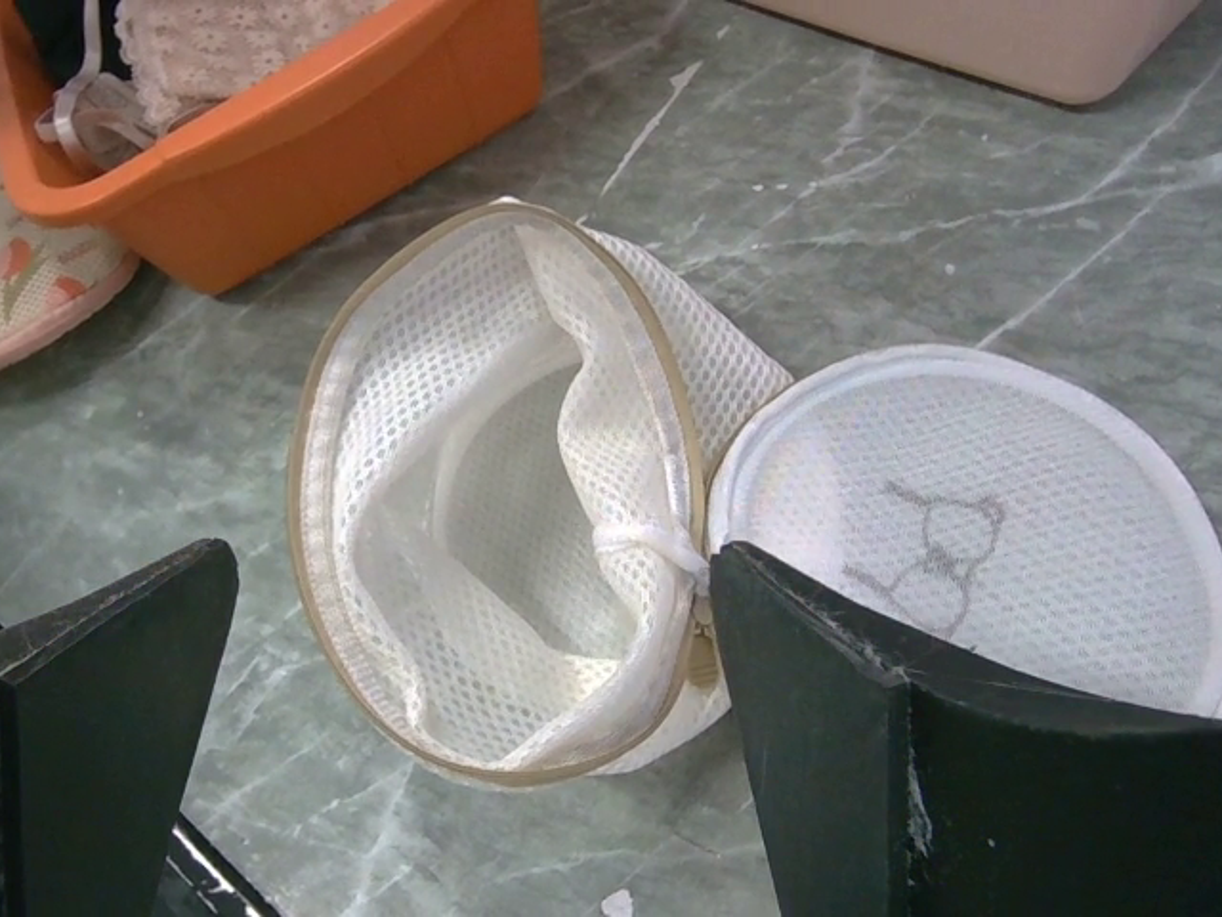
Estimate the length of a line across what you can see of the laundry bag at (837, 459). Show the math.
True size ≈ 28.5 cm
Opposite edges: (288, 516), (1139, 429)
Apparent size = √((1139 − 288)² + (516 − 429)²) = 855 px
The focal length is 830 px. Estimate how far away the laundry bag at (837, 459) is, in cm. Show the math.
Distance = focal length × true size / apparent size = 830 × 28.5 / 855 = 27.7 cm
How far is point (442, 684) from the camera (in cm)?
25.0
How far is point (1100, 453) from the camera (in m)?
0.283
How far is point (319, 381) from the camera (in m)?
0.274
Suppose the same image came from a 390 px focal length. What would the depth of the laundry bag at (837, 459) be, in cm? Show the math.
Distance = focal length × true size / apparent size = 390 × 28.5 / 855 = 13.0 cm
